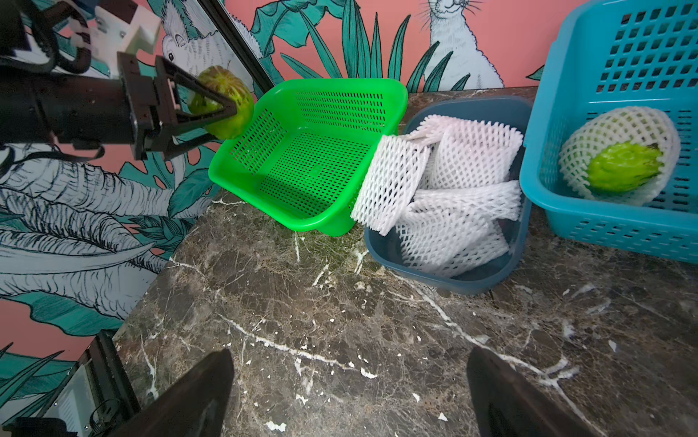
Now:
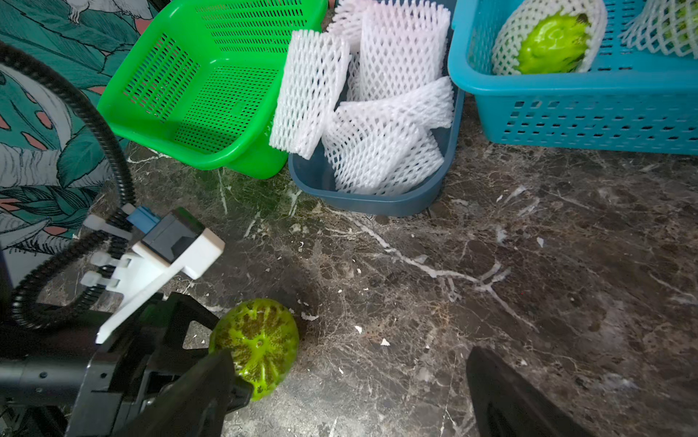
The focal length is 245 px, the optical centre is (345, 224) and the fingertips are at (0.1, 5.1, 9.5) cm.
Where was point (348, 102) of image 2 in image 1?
[423, 191]
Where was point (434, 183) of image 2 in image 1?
[499, 272]
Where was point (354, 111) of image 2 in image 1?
[429, 202]
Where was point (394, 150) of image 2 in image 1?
[464, 238]
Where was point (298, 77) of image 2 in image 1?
[383, 170]
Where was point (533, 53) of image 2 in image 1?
[602, 166]
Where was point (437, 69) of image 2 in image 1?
[506, 172]
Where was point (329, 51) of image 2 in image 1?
[414, 156]
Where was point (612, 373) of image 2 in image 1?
out of view
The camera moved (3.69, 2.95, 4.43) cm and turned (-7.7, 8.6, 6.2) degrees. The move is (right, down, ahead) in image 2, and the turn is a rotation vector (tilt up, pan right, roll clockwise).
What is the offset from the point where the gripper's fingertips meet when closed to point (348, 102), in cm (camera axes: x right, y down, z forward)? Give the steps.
Match in image 1: (423, 191)
Lens distortion: small, but non-square pixels can throw off triangulation
Depth by eye ≈ 22.8 cm
Right of the camera ≈ 0.3 cm
Down from the camera ≈ -10.6 cm
Offset = (right, down, depth) − fingertips = (0.3, -10.6, 22.8) − (0.1, 5.1, 9.5) = (0.2, -15.7, 13.3) cm
Would the fingertips close on that exact spot? no
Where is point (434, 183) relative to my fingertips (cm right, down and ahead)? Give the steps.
Match in image 1: (499, 272)
Lens distortion: small, but non-square pixels can throw off triangulation
Depth by eye ≈ 19.7 cm
Right of the camera ≈ 7.1 cm
Down from the camera ≈ -3.1 cm
Offset = (right, down, depth) − fingertips = (7.1, -3.1, 19.7) − (0.1, 5.1, 9.5) = (7.0, -8.2, 10.2) cm
Would the fingertips close on that exact spot? no
